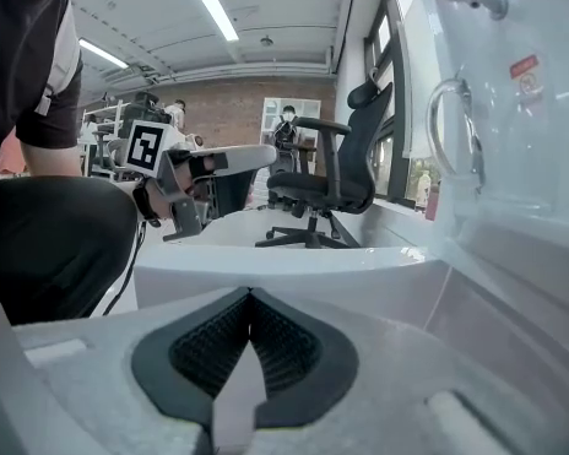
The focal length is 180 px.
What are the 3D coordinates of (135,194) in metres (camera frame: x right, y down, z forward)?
(-0.200, -0.039, 0.199)

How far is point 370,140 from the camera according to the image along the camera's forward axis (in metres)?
0.804

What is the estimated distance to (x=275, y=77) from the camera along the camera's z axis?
2.842 m

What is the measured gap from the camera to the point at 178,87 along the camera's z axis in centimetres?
305.9

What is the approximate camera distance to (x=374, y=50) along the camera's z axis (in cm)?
168.9

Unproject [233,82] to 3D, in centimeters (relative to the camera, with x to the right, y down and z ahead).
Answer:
(-95.0, -290.7, 293.9)

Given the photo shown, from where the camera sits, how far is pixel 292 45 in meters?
2.431

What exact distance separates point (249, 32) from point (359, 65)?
2057mm

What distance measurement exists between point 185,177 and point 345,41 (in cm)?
369.7

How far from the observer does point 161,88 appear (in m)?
3.090

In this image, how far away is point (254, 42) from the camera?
2363mm

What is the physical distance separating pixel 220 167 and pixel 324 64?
3.844 meters

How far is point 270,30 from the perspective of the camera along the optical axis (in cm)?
211.5

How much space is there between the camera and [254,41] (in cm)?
233.4

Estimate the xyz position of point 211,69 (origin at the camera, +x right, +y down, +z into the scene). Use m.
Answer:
(-1.413, -3.240, 2.767)

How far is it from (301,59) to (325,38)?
63.4 centimetres
